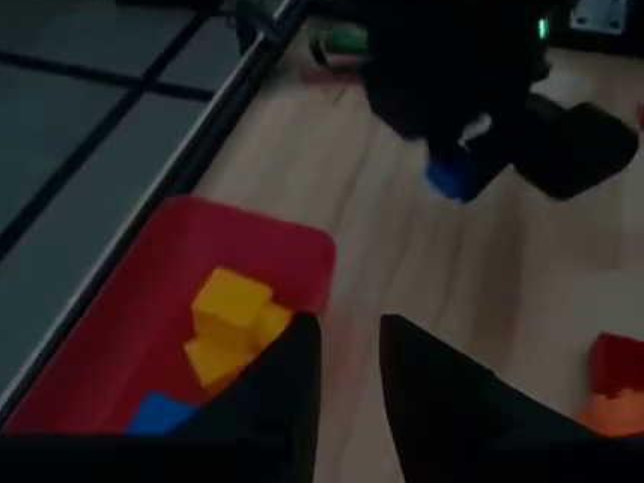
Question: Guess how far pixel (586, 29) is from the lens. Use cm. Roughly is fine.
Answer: 49

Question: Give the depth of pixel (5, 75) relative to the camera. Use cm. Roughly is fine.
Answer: 208

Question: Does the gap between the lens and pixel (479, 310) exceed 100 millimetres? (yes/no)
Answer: yes

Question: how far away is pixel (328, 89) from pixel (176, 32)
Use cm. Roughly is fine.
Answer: 198

